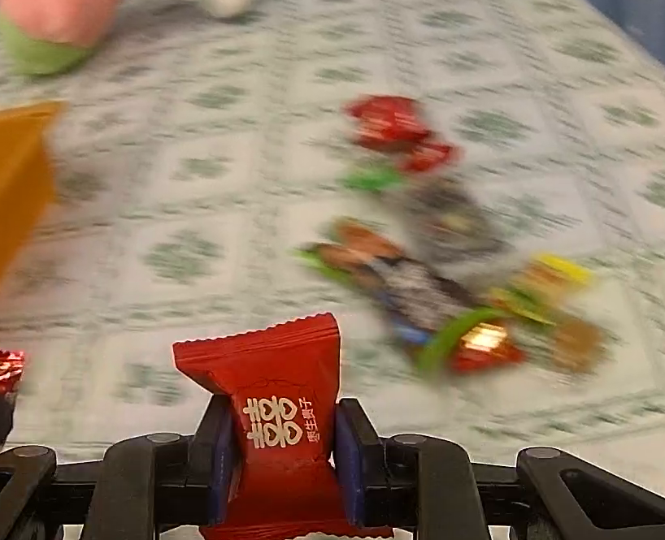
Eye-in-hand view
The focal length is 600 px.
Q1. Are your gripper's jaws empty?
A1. No, they hold a packet.

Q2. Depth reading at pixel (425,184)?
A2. 0.335 metres

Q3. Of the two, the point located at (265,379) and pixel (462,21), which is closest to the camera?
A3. The point located at (265,379)

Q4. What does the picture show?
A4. A gripper holds a red packet with white Chinese characters above a pale cloth with a green pattern, where a blurry pile of colourful wrapped items lies.

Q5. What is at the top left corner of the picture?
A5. It is a blurry, rounded pink and green object that looks soft.

